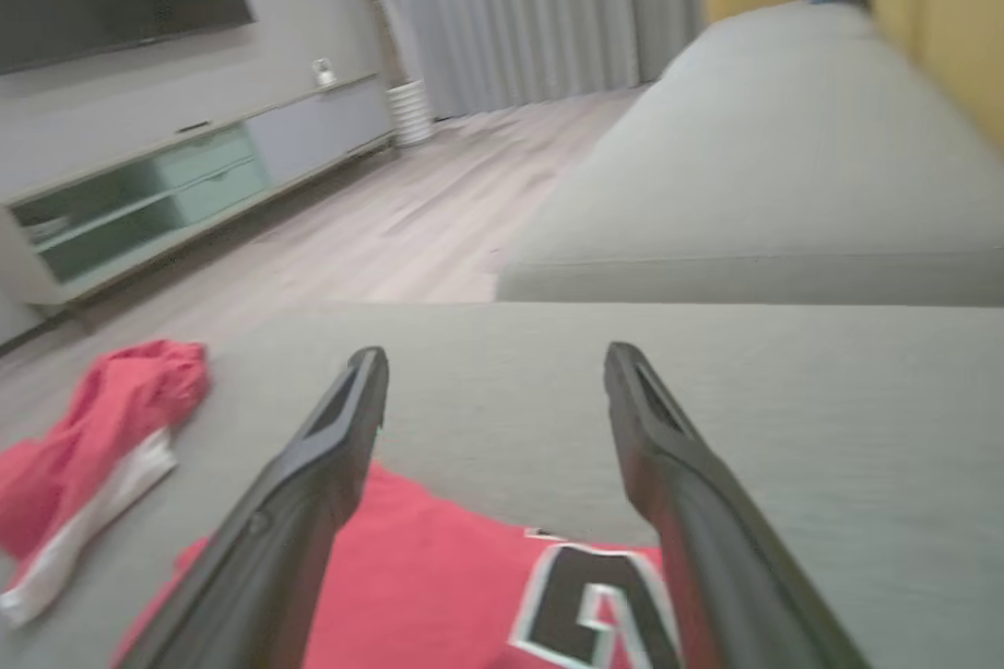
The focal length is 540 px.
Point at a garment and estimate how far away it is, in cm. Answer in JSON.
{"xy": [62, 481], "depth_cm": 35.1}
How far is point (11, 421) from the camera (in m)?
1.435
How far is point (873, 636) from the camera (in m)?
0.175
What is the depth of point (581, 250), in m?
0.618
